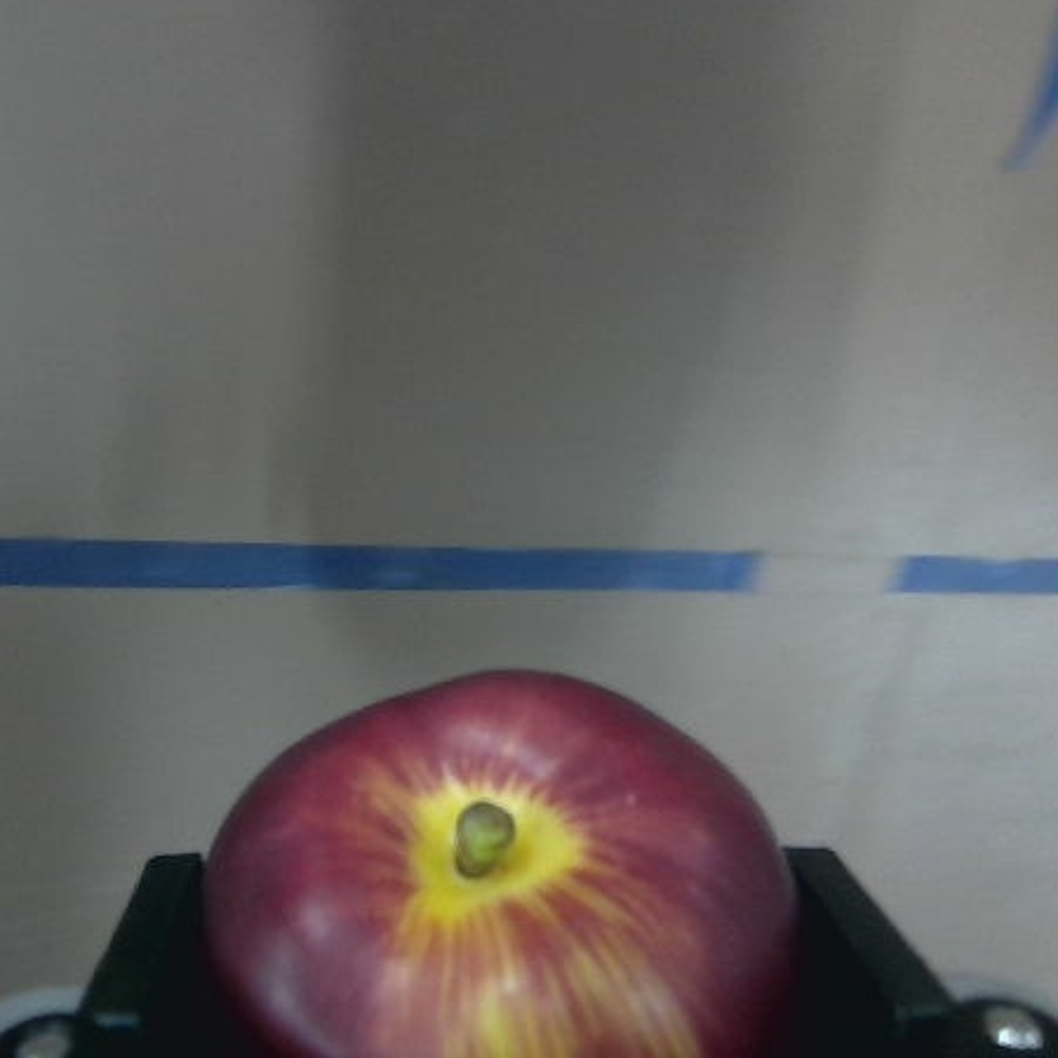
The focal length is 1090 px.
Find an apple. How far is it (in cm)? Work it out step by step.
Location: (497, 864)
Endpoints: (208, 864), (786, 864)
Size in the image = 786 − 208 = 578 px
Physical size ≈ 7.5 cm
Distance = focal length × physical size / size in the image = 1090 × 7.5 / 578 = 14.1 cm
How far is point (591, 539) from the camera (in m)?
0.247
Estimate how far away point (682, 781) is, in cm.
14.2
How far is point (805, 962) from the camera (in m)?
0.133
